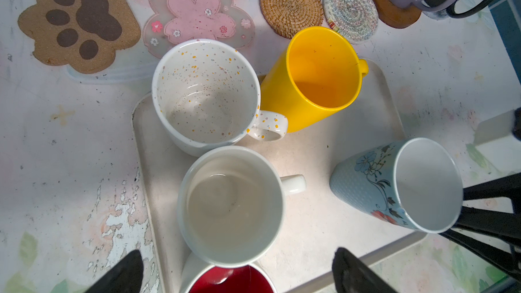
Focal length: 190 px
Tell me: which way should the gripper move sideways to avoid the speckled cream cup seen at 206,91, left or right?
right
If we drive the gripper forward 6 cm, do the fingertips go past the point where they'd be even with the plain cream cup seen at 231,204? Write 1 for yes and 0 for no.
0
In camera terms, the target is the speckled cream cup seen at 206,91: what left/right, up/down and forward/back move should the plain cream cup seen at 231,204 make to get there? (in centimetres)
left: 3.3 cm, up: 13.2 cm, forward: 1.4 cm
